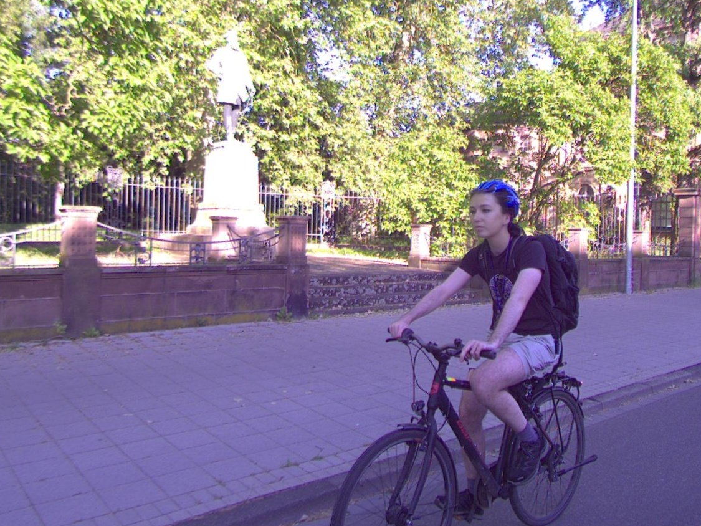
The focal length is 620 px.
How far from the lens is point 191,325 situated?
26.9ft

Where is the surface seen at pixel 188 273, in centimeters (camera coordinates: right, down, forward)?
(-211, 12, 816)

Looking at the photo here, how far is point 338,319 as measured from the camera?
30.1ft

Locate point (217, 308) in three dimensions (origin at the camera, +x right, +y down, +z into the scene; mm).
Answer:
(-1782, 588, 8458)

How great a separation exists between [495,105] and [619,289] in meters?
6.00

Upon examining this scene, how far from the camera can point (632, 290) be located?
1475 cm

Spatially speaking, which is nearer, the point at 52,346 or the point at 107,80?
the point at 52,346

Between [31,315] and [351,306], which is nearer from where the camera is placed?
[31,315]

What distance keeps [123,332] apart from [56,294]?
2.87ft

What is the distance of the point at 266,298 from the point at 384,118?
2925 cm

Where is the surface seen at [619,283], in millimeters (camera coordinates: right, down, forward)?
(6640, 486, 15050)

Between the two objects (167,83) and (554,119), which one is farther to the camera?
(554,119)

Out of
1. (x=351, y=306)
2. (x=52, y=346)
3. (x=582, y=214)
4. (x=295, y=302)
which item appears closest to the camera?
(x=52, y=346)

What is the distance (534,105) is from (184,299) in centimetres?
1012

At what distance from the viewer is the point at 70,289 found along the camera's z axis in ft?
23.8

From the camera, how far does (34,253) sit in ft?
30.3

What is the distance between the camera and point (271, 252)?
9864 millimetres

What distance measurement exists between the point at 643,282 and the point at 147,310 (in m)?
13.0

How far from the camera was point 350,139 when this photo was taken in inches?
1089

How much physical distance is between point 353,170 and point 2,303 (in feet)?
73.5

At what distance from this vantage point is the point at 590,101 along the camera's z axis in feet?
46.0

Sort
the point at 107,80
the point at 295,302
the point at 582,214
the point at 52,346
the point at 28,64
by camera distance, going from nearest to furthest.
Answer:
the point at 28,64 → the point at 52,346 → the point at 107,80 → the point at 295,302 → the point at 582,214

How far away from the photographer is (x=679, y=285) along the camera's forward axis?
661 inches
